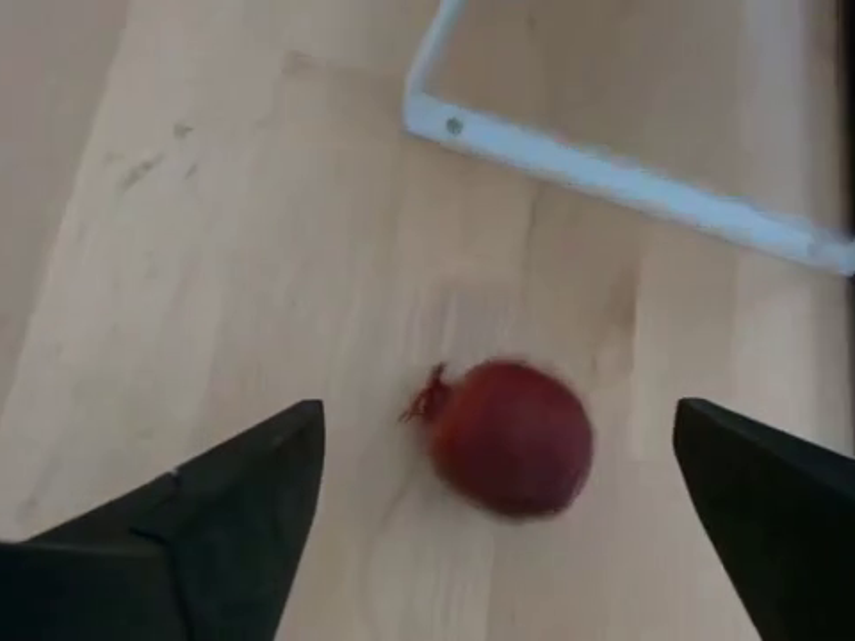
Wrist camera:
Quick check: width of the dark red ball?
3.8 centimetres

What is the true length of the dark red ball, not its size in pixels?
5.4 centimetres

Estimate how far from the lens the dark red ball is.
14.6 centimetres

